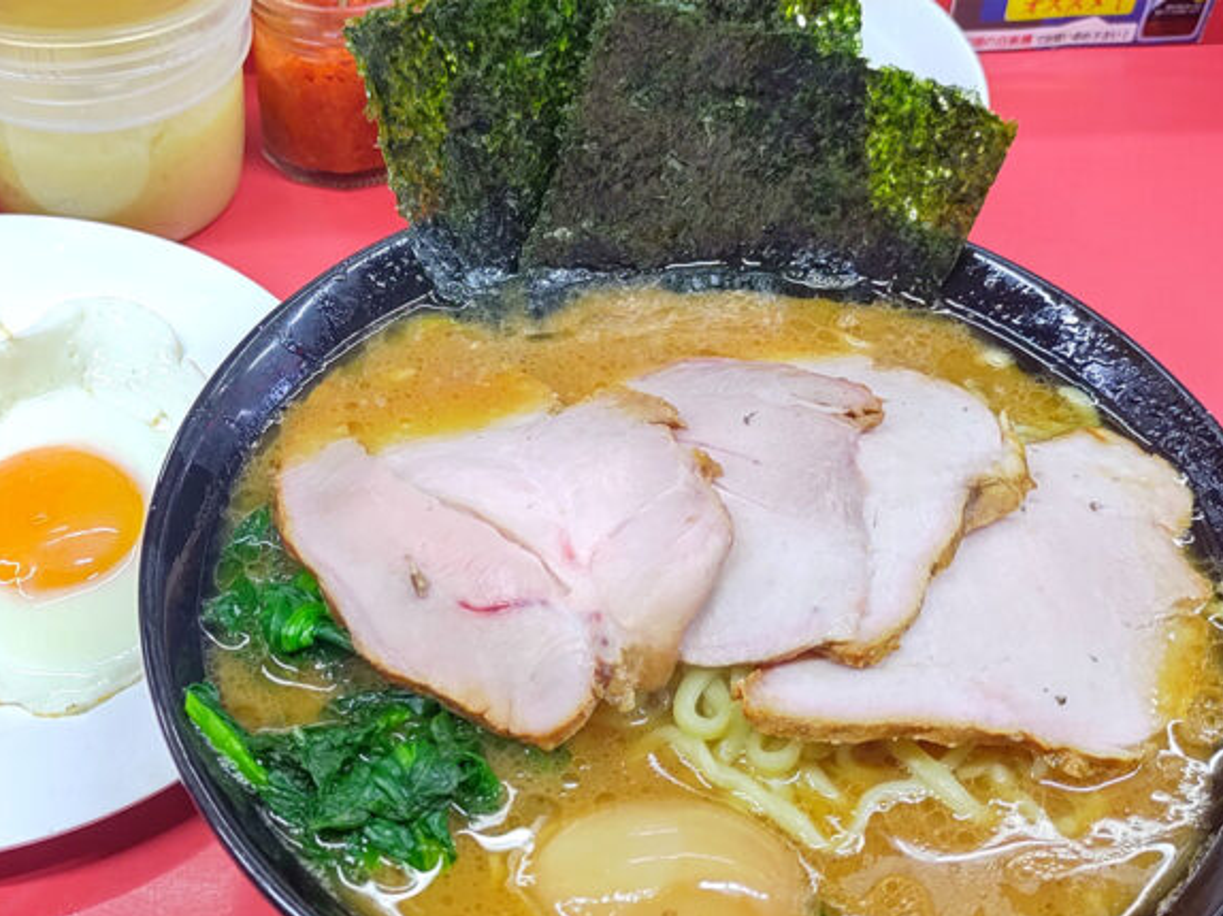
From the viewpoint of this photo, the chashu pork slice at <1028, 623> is 345 millimeters away.
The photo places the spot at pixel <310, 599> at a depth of 351 millimeters.
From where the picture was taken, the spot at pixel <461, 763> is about 336 millimeters away.
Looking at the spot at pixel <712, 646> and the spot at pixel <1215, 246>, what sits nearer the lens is the spot at pixel <712, 646>.
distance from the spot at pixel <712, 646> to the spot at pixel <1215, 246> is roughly 250 millimeters
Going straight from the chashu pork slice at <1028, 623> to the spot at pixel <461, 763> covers 107 millimeters.
